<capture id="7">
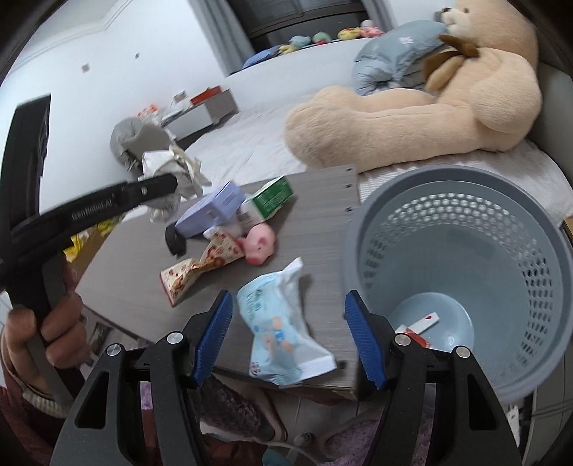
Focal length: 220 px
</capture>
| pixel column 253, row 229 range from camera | 25.3 centimetres. |
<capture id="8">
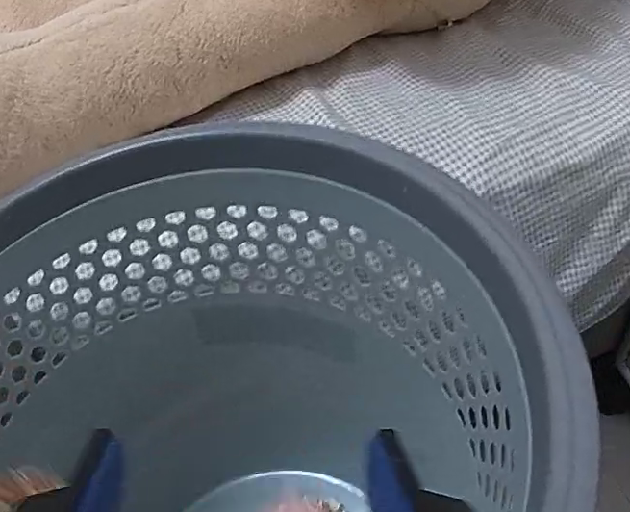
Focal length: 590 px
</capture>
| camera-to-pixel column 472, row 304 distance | 19.0 centimetres. |
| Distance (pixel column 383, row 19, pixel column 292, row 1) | 9.7 centimetres. |
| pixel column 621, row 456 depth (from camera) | 68.1 centimetres. |
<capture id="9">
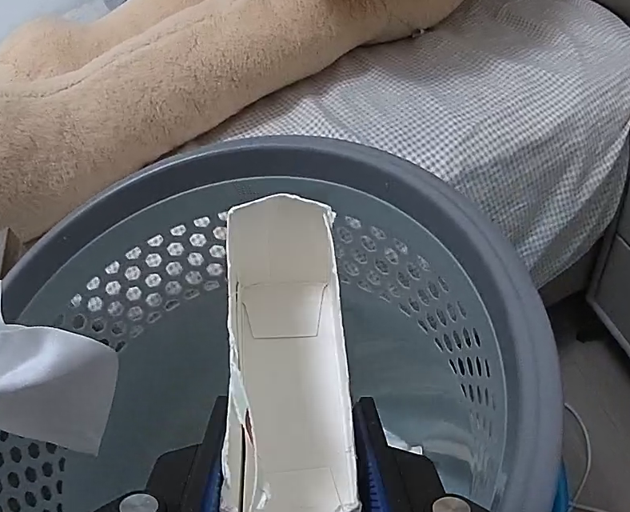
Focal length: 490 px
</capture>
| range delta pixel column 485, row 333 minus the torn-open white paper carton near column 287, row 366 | 6.8 centimetres. |
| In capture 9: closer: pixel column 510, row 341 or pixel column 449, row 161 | Pixel column 510, row 341. |
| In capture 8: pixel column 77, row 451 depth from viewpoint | 29.1 centimetres. |
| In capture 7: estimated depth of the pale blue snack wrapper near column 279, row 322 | 15.9 centimetres. |
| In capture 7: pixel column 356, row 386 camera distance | 13.5 centimetres. |
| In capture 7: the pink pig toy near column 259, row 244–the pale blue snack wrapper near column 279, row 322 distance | 9.9 centimetres. |
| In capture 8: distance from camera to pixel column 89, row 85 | 44.3 centimetres. |
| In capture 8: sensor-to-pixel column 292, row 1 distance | 47.9 centimetres. |
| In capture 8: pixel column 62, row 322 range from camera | 26.9 centimetres. |
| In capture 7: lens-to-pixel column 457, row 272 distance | 28.9 centimetres. |
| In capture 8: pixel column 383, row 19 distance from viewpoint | 52.8 centimetres. |
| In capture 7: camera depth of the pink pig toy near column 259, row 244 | 23.5 centimetres. |
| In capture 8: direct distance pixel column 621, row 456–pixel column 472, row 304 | 65.6 centimetres. |
